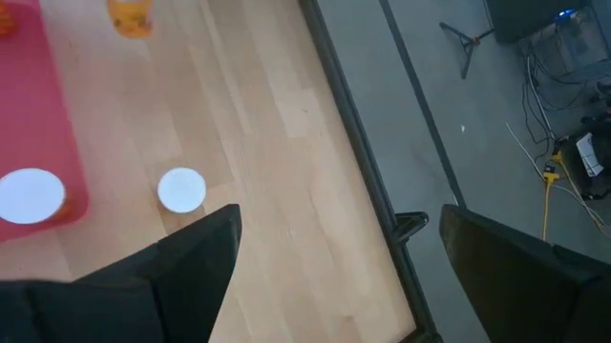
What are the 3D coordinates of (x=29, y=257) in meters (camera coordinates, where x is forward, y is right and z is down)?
(0.294, -0.264, 0.084)

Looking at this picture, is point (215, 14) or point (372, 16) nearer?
point (215, 14)

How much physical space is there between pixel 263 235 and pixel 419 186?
1.493m

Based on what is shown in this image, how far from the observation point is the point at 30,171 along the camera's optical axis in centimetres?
25.2

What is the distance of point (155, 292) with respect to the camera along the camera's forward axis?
57mm

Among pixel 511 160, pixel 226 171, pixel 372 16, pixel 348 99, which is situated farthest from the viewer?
pixel 511 160

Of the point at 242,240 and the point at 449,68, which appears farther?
the point at 449,68

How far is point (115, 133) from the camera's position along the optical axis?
1.126 feet

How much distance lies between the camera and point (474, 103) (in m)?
2.060

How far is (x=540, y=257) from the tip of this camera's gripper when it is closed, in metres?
0.059

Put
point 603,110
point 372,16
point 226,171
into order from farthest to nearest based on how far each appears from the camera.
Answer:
1. point 603,110
2. point 372,16
3. point 226,171

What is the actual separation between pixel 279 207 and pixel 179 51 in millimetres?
237

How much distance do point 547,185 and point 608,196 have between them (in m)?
0.744

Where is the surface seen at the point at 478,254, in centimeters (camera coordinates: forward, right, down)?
(8.5, 4.8, 2.3)

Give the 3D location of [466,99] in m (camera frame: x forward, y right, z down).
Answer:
(2.026, 1.064, -0.470)

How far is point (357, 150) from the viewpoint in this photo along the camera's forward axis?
1.590 feet

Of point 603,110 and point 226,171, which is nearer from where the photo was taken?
point 226,171

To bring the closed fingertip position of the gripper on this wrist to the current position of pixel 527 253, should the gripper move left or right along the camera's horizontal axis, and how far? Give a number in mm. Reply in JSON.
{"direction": "right", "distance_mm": 40}

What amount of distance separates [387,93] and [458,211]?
1.735 meters

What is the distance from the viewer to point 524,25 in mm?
2162

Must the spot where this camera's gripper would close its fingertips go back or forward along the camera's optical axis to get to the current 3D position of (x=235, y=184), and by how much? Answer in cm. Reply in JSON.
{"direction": "forward", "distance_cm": 28.7}

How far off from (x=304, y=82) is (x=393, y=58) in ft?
4.969

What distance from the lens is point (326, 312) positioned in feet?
1.393

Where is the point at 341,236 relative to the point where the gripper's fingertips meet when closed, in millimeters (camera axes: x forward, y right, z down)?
(346, 43, 79)

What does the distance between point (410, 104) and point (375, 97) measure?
24.9 centimetres

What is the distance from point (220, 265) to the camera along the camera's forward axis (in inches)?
3.41

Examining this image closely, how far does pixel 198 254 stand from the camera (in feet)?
0.239
